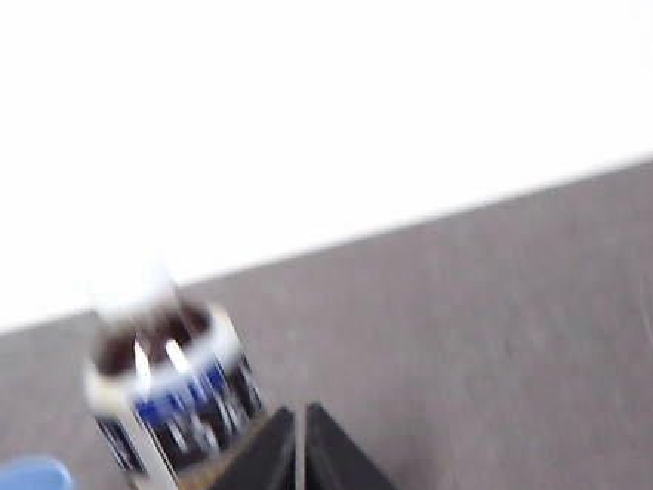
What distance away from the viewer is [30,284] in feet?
2.531

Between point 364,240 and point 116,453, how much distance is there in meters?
0.524

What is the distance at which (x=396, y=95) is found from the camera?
2.280ft

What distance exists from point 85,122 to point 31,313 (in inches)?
9.74

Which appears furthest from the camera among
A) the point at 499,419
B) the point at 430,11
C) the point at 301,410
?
the point at 430,11

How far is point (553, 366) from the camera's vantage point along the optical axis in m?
0.454

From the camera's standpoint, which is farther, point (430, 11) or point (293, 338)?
point (430, 11)

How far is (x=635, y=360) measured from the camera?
0.438m

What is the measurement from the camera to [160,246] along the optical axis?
75.5 cm

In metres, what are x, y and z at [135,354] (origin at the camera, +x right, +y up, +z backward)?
(-0.068, -0.039, -0.235)

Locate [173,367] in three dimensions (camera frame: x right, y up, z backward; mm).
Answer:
(-54, -44, -233)

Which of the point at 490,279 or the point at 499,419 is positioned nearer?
the point at 499,419

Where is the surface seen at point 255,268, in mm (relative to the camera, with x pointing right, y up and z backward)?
(-82, -27, -766)

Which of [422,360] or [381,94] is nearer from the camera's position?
[422,360]

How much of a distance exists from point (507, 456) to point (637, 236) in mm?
287

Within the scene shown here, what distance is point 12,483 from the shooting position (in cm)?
31.4

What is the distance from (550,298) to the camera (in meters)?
0.536

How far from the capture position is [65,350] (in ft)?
2.311

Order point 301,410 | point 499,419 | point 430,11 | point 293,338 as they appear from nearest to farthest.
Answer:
1. point 499,419
2. point 301,410
3. point 293,338
4. point 430,11

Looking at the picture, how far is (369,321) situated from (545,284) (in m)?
0.147

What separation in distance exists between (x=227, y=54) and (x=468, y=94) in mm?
248

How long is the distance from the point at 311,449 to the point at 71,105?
673 mm

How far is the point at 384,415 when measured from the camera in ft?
1.494
